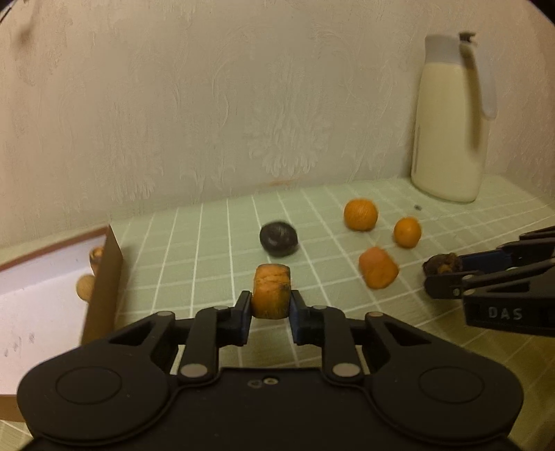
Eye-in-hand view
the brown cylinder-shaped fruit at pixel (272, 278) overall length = 3.5 cm
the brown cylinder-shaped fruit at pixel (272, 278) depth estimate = 15.3 cm
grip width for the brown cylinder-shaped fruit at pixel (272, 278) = 2.2 cm
